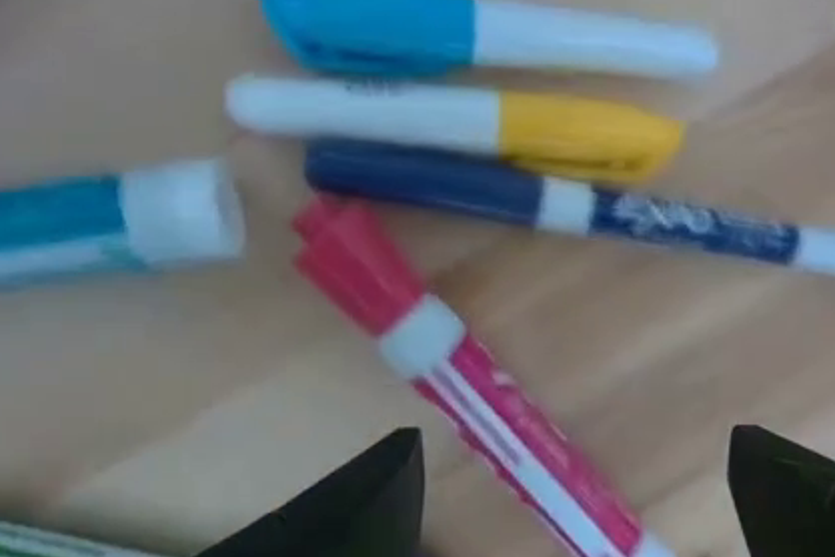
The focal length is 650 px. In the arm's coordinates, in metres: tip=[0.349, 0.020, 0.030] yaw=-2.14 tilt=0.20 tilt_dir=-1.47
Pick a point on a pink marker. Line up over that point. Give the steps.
Pink marker: at (479, 403)
Spot straight below the gripper: (530, 370)
Gap right in the picture ≈ -0.013 m
Gap up in the picture ≈ -0.002 m
Picture right, in the arm's axes = (cos(yaw), sin(yaw)) = (cos(-2.14), sin(-2.14)) = (-0.539, -0.842)
Picture up, in the arm's axes = (-sin(yaw), cos(yaw)) = (0.842, -0.539)
Move = gap right * picture right + gap up * picture up = -0.013 * (-0.539, -0.842) + (-0.002) * (0.842, -0.539) = (0.005, 0.012) m
New position = tip + move = (0.349, 0.020) + (0.005, 0.012) = (0.354, 0.032) m
Distance to move = sqrt(0.005^2 + 0.012^2) = 0.013 m
Lined up before moving (within 0.02 m)? 0.013 < 0.02, so yes
